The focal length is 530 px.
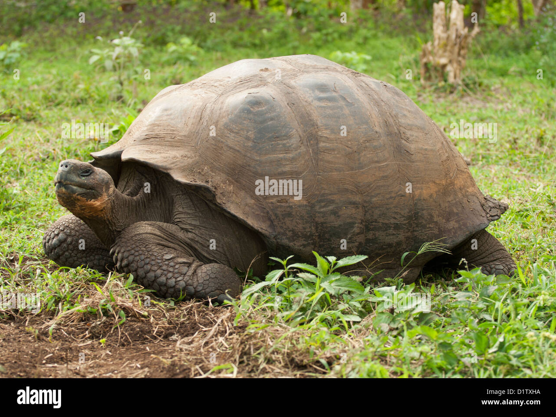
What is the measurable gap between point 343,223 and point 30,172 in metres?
3.57

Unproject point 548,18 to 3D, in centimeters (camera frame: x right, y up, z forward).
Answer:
(576, 406, 1133)

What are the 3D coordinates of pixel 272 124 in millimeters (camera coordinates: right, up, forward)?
(-35, 516, 3285)

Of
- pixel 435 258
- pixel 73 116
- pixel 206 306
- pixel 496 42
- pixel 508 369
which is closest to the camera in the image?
pixel 508 369

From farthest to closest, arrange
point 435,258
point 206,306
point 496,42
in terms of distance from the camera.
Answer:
point 496,42 > point 435,258 > point 206,306

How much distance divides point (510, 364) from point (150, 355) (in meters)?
1.69

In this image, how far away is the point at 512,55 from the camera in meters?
11.2

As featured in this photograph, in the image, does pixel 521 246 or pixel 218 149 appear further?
pixel 521 246

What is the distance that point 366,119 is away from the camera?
3441 millimetres

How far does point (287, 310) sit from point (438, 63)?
284 inches

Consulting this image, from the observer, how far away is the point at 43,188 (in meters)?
5.06

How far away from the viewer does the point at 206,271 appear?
10.5 ft

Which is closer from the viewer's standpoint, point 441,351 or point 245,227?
point 441,351

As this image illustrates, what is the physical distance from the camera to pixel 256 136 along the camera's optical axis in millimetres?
3266

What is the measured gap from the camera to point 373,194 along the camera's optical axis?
133 inches

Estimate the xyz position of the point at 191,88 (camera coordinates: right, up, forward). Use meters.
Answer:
(-0.61, 0.85, 3.75)

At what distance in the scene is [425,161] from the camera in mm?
3557

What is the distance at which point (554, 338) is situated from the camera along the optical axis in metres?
2.36

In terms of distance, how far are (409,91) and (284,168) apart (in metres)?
6.26

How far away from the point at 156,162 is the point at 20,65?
7.67 metres

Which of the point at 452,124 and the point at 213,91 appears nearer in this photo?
the point at 213,91

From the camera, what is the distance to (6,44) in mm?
10116

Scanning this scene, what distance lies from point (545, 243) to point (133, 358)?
3.18 meters
